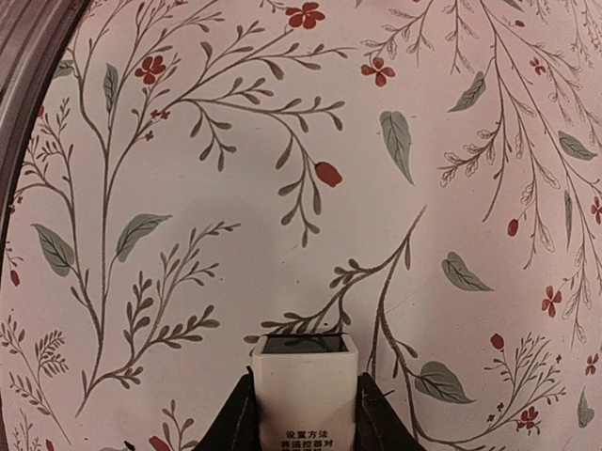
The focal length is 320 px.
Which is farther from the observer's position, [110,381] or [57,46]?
[57,46]

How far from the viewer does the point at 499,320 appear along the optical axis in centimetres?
11.3

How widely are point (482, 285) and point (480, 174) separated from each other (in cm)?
4.7

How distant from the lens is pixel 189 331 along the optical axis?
4.35 inches

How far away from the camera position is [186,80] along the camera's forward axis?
12.5 cm

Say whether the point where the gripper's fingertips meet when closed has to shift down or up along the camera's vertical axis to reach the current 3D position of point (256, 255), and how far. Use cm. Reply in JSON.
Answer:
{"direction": "up", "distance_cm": 4.1}

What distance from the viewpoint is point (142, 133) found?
121mm

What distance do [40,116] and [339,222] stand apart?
0.523ft

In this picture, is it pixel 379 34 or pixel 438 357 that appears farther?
pixel 379 34

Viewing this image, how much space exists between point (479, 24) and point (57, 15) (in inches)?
10.11

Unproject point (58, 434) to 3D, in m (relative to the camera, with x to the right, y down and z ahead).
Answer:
(-0.118, 0.102, 0.100)

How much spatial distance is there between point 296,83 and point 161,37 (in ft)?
0.245

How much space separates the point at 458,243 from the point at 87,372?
0.164 m

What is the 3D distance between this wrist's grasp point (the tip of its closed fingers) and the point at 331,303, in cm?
3.2

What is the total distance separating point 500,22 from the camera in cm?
13.7

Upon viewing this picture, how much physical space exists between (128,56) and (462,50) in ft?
0.546

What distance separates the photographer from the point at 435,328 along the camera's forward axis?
11.3cm

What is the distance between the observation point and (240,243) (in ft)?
0.379

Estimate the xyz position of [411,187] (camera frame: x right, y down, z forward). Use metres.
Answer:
(0.043, -0.014, 0.120)

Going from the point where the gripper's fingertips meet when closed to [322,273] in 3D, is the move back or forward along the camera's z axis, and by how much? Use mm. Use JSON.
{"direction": "forward", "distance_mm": 21}

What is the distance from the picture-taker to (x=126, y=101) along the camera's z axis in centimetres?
12.3

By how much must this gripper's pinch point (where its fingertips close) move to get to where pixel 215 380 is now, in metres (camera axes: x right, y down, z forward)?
(-0.034, 0.007, 0.015)

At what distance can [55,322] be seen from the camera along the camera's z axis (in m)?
0.108

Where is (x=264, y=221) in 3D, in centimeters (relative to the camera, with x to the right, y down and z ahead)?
(-1.4, -0.1, 11.7)
